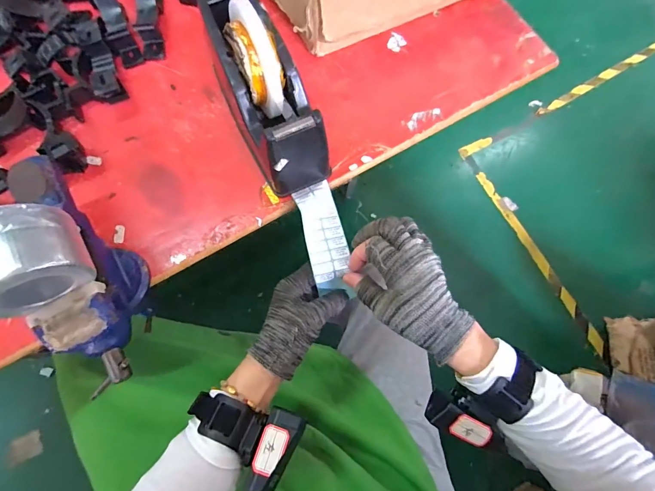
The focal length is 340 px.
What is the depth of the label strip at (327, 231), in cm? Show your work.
Edge pixels: (318, 182), (349, 298)
True size ~ 13.1 cm
Size in pixels = sqrt((349 - 318)**2 + (298 - 182)**2) = 120 px
Depth = focal length * true size / size in pixels = 340 * 13.1 / 120 = 37.1 cm
